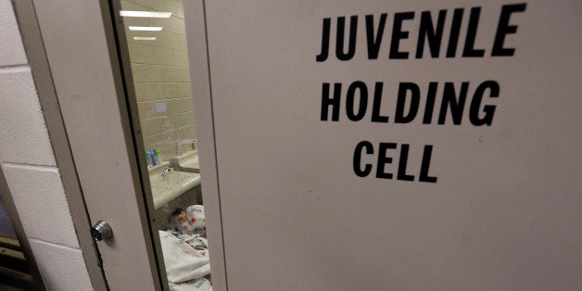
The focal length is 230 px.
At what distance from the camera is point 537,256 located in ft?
1.28

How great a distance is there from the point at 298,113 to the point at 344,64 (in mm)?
121

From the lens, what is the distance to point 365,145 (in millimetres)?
426

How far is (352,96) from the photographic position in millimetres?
410

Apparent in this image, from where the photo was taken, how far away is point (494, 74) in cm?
35

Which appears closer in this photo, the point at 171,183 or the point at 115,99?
the point at 115,99

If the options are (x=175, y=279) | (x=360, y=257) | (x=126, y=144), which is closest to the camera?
(x=360, y=257)

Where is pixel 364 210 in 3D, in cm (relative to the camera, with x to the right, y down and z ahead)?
(15, 13, 45)

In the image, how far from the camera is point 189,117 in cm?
228

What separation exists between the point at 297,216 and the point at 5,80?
0.94 m

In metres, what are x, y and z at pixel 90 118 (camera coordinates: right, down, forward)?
(-0.53, -0.07, 0.60)

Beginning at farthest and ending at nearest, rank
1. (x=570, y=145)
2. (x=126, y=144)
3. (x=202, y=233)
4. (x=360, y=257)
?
1. (x=202, y=233)
2. (x=126, y=144)
3. (x=360, y=257)
4. (x=570, y=145)

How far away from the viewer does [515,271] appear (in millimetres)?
404

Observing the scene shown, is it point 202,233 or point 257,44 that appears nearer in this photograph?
point 257,44

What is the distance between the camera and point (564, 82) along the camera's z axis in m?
0.33

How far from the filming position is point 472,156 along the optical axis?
15.0 inches

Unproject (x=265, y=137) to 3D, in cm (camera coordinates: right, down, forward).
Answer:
(-5, -2, 48)

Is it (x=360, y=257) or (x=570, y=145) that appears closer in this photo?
(x=570, y=145)

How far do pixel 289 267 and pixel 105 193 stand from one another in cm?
57

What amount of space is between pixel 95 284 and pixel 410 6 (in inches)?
47.5

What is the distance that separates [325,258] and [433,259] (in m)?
0.21

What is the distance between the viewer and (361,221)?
18.1 inches

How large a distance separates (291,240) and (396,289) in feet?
0.78
